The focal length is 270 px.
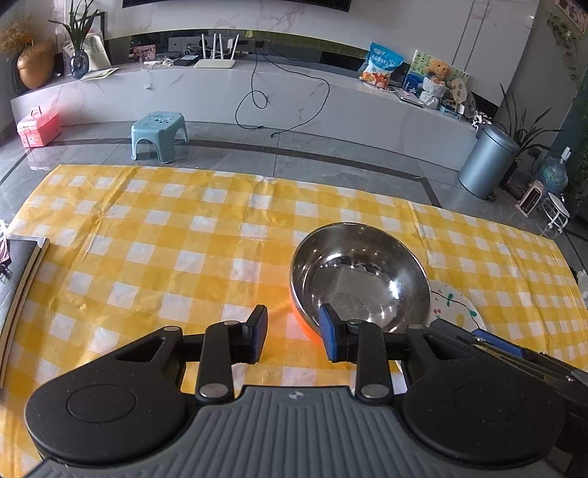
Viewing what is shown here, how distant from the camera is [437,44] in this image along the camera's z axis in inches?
44.20

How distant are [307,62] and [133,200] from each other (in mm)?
1403

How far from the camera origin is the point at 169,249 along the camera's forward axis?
29.9 cm

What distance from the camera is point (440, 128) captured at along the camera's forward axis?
1.32 m

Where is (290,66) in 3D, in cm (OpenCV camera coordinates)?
(-2.3, -96.3, 125.4)

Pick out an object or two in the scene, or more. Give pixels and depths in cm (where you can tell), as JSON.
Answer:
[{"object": "blue stool", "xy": [158, 134], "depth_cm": 96.2}, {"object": "yellow checked tablecloth", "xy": [154, 235], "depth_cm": 30.7}, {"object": "pink box", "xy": [38, 127]}, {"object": "grey bin", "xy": [487, 162], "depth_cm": 122.9}, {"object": "long TV bench", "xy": [258, 84], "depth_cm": 118.5}]

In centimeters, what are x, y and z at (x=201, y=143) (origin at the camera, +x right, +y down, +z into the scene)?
(-45.0, -49.2, 121.1)

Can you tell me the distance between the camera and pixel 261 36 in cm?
119.7

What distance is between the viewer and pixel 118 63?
119.8 centimetres

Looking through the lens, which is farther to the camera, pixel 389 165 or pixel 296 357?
pixel 389 165

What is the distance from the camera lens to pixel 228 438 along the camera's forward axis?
0.04 meters

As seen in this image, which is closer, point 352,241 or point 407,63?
point 352,241

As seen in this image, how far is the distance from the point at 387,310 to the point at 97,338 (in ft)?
0.94

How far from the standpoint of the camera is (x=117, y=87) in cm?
110.1

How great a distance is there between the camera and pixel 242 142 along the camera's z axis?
1.26m

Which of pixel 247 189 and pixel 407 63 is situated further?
pixel 407 63

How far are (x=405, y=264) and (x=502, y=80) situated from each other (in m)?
1.96

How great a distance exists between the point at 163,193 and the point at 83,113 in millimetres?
1571
